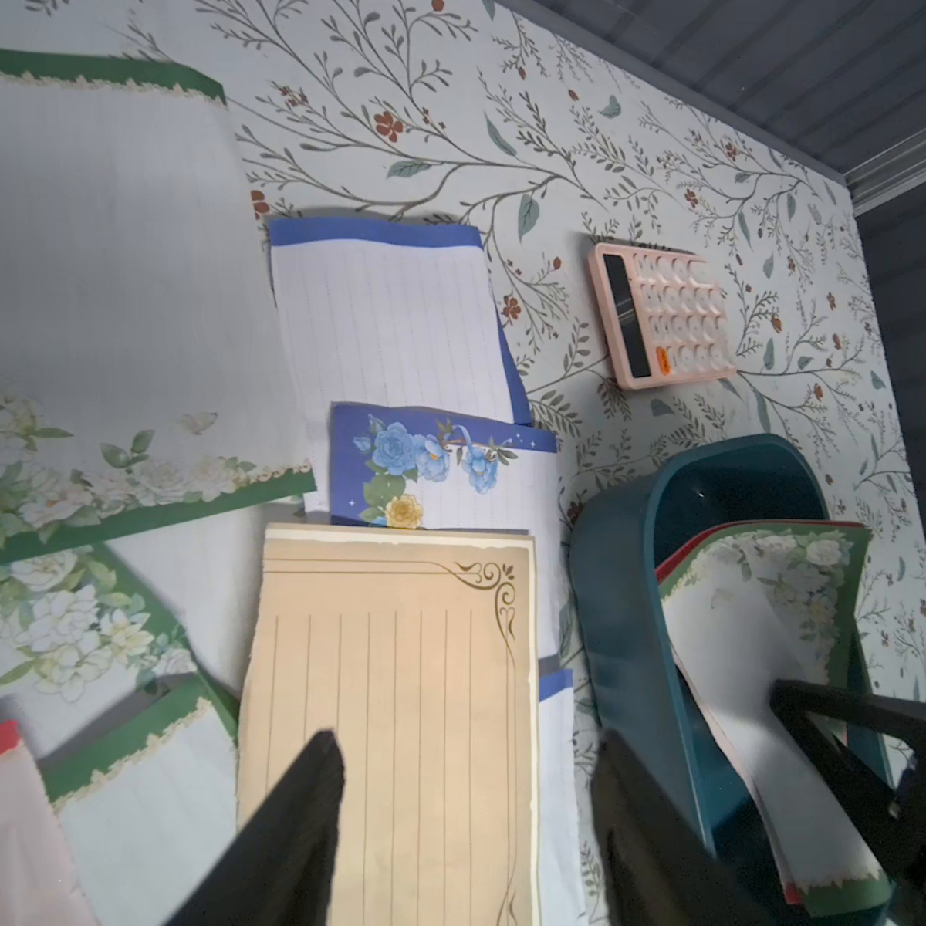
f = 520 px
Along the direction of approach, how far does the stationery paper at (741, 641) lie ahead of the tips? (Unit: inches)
5.3 inches
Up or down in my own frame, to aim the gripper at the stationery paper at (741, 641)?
Down
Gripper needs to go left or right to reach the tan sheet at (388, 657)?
Left
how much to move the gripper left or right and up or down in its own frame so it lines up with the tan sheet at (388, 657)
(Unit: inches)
Left 1.2 inches; down 3.0 inches
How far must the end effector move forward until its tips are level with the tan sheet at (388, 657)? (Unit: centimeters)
9.6 centimeters
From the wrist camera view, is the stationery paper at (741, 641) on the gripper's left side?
No
